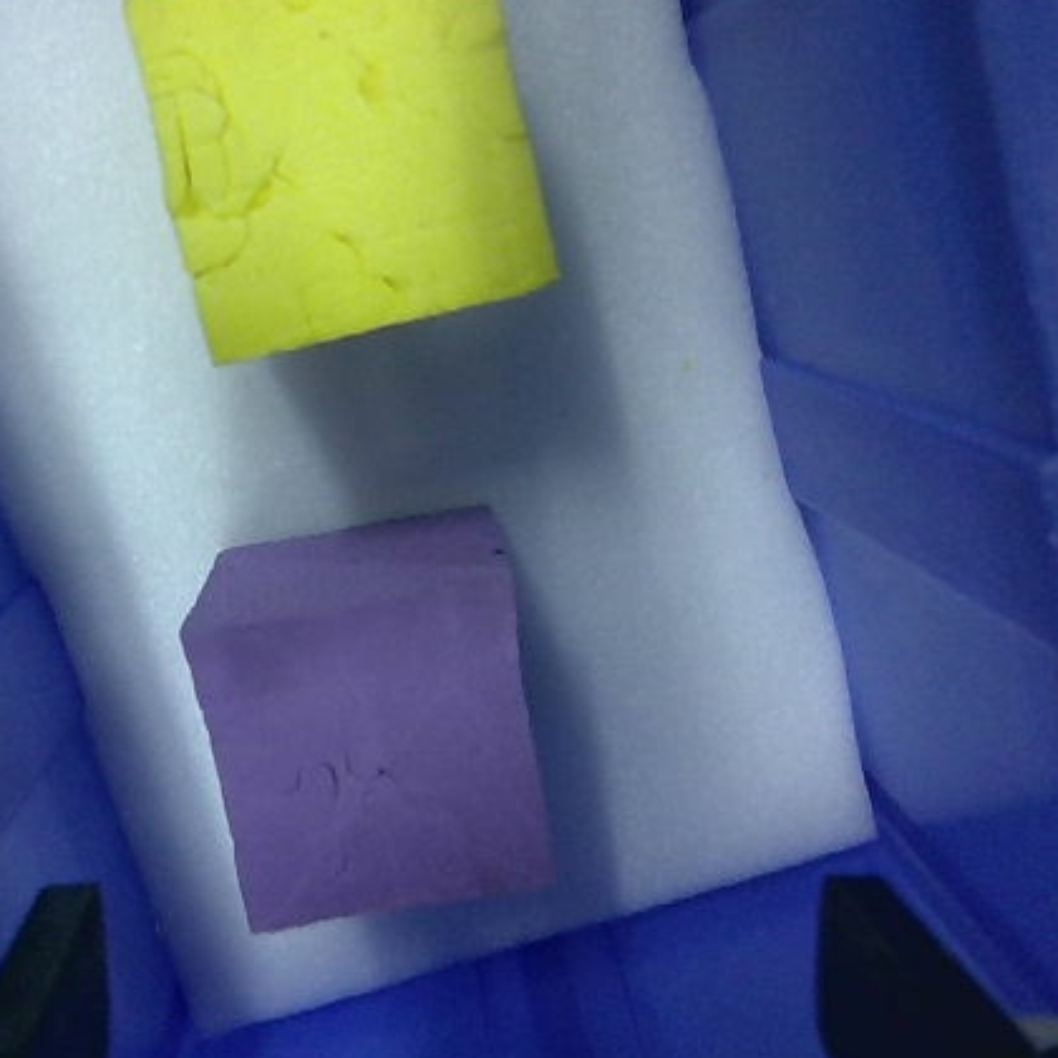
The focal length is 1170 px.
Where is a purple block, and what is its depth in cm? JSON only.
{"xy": [351, 653], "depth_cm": 21.0}
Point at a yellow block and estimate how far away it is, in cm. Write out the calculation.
Pixel: (351, 180)
Endpoints: (163, 176), (514, 92)
Size in the image = sqrt((514 - 163)**2 + (176 - 92)**2) = 361 px
Actual size ~ 6.1 cm
Depth = focal length * actual size / size in the image = 1170 * 6.1 / 361 = 19.8 cm
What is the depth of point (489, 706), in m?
0.211
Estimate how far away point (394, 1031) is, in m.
0.275
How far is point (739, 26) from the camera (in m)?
0.214
